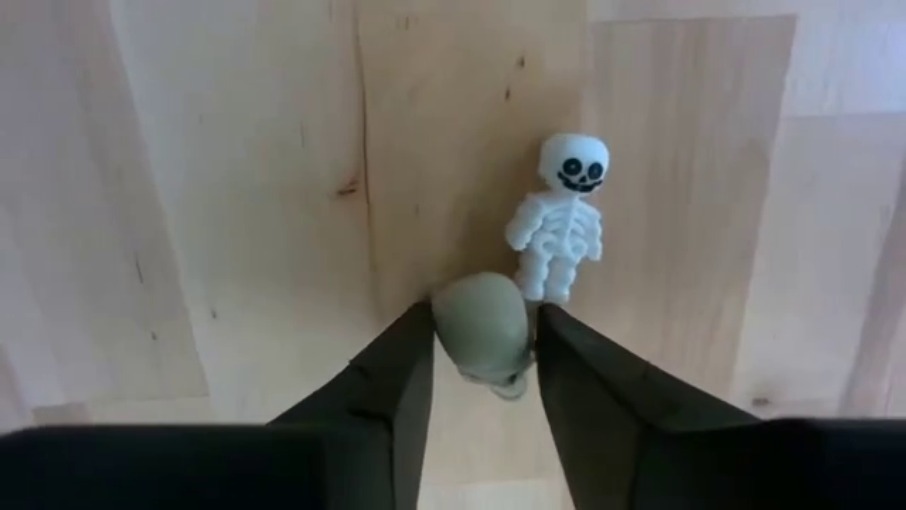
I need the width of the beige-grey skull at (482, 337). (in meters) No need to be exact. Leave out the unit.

0.02

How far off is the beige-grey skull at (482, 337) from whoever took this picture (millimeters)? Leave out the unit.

93

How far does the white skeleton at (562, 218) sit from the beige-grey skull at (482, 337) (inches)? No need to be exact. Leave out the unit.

1

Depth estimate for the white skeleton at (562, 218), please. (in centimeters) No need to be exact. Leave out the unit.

9

